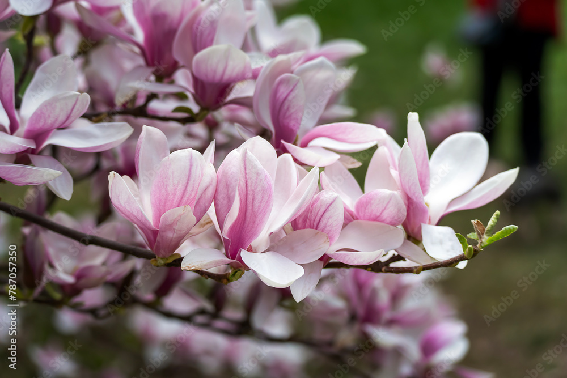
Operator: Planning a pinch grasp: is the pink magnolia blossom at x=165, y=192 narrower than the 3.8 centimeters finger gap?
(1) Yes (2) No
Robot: 2
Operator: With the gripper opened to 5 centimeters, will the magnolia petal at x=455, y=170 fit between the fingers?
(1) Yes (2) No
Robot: 1
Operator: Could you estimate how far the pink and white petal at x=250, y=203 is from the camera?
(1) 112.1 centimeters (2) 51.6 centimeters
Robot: 2
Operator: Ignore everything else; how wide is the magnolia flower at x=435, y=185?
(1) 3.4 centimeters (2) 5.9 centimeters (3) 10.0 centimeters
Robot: 3
